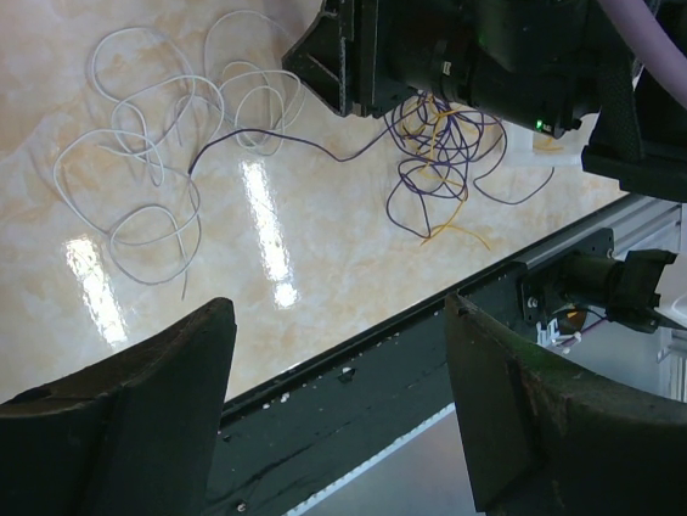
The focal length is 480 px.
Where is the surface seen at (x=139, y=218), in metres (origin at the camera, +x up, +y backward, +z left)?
(0.028, -0.327, 0.143)

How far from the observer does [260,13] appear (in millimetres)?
345

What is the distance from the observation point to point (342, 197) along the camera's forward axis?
417 millimetres

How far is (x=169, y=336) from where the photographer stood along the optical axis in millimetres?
107

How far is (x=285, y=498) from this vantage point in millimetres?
439

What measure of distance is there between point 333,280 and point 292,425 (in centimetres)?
13.6

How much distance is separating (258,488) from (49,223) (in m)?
0.281

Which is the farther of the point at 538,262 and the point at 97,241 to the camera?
the point at 538,262

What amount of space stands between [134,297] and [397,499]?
0.370 m

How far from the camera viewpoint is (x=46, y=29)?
27.6cm

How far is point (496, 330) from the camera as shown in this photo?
112mm

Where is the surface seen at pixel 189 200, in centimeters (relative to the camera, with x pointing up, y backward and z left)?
(4.2, -34.4, 11.3)

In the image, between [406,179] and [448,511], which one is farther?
[448,511]

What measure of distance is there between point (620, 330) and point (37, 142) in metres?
0.789

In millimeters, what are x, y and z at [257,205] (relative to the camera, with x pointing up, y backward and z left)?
(42, -374, 68)

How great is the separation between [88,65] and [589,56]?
0.283m

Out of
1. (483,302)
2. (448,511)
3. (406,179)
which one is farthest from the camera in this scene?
(448,511)

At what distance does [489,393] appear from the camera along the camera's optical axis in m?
0.105

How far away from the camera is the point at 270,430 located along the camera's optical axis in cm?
41.9

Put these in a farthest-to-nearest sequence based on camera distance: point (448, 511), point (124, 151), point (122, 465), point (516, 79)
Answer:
point (448, 511) > point (124, 151) > point (516, 79) > point (122, 465)

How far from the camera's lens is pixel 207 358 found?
0.119 metres

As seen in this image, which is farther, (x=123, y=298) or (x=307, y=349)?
(x=307, y=349)

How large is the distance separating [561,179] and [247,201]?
16.16 inches
